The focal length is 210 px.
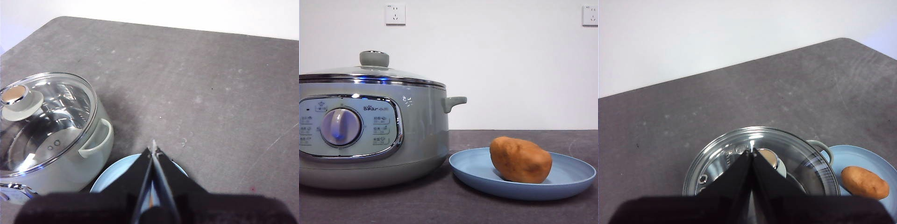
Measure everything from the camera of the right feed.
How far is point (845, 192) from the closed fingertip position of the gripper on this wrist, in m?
0.414

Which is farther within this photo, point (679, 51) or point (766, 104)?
point (679, 51)

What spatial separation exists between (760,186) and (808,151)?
332 mm

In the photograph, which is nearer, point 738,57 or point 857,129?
point 857,129

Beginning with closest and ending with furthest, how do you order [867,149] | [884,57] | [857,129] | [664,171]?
[664,171]
[867,149]
[857,129]
[884,57]

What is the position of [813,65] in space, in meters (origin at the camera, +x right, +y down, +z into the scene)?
(0.265, -0.202, 0.906)

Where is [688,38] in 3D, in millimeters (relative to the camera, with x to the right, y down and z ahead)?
(-219, -257, 745)

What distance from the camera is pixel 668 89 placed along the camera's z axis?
763 millimetres

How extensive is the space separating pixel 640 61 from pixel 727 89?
0.303 meters

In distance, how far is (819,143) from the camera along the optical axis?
428 mm

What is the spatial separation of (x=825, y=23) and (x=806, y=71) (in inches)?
13.43

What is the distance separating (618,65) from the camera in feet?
2.246

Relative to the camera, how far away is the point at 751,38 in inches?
34.24

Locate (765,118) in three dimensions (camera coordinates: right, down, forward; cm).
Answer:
(4.4, 2.0, 65.7)

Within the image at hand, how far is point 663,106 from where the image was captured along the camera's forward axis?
693mm

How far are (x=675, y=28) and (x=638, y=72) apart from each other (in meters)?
0.195

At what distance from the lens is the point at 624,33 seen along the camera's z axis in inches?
25.18

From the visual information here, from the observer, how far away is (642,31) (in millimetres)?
660

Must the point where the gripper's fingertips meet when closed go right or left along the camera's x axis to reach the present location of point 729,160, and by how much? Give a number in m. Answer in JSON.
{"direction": "left", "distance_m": 0.042}

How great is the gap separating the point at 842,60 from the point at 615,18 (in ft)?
2.817

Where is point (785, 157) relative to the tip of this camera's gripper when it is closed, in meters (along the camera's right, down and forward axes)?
(0.071, 0.064, 0.294)

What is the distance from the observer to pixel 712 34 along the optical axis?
780 mm

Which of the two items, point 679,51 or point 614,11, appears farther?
point 679,51

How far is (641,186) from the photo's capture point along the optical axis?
18.89 inches

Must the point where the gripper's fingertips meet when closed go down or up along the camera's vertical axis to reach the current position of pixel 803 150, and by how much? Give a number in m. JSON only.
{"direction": "down", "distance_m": 0.046}

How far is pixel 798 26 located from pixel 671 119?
0.687 meters

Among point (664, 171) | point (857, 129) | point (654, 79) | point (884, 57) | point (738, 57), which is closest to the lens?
point (664, 171)
